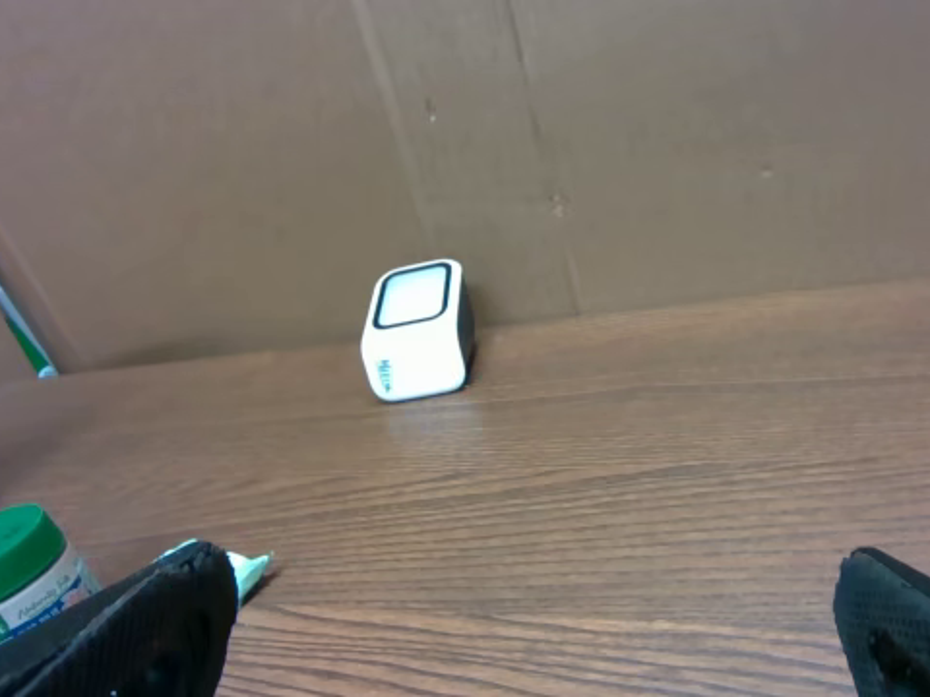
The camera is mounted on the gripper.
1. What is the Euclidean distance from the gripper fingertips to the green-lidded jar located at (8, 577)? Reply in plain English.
The gap is 38 cm.
